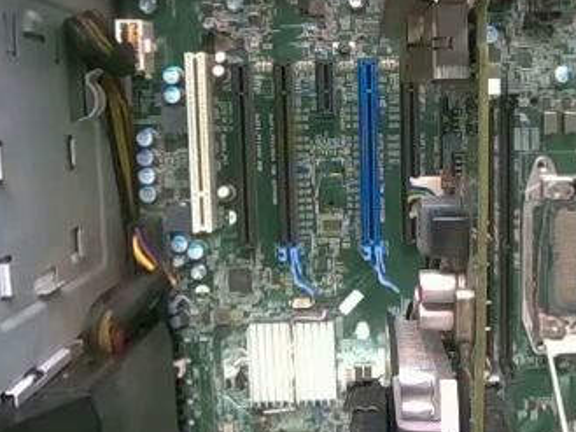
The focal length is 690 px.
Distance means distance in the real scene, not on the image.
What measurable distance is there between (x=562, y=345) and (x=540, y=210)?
6.9 cm

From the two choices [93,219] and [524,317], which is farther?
[524,317]

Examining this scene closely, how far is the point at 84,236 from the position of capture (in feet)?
1.02

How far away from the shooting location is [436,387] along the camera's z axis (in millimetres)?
127

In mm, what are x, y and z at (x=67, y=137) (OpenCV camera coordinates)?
(-89, -32, 293)

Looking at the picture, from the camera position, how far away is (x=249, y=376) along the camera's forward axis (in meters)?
0.36

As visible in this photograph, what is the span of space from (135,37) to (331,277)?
5.78 inches

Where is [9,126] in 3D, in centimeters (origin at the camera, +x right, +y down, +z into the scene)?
(-9.3, -3.0, 24.6)

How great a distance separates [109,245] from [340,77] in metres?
0.14

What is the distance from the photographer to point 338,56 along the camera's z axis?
0.34 metres

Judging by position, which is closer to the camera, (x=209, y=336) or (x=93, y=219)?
(x=93, y=219)

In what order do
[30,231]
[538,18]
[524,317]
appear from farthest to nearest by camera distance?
1. [524,317]
2. [538,18]
3. [30,231]

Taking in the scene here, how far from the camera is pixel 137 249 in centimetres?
32.8

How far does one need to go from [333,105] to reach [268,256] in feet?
0.27

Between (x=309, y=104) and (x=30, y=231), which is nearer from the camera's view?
(x=30, y=231)

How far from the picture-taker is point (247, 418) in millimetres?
364

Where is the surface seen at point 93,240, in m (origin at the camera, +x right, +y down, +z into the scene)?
(-0.085, 0.011, 0.319)

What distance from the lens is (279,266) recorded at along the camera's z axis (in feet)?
1.16

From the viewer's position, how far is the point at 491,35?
0.33m

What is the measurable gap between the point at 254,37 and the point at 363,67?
0.06m

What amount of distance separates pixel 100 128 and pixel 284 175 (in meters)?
0.09

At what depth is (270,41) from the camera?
13.32 inches

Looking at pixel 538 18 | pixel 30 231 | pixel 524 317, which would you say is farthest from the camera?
pixel 524 317
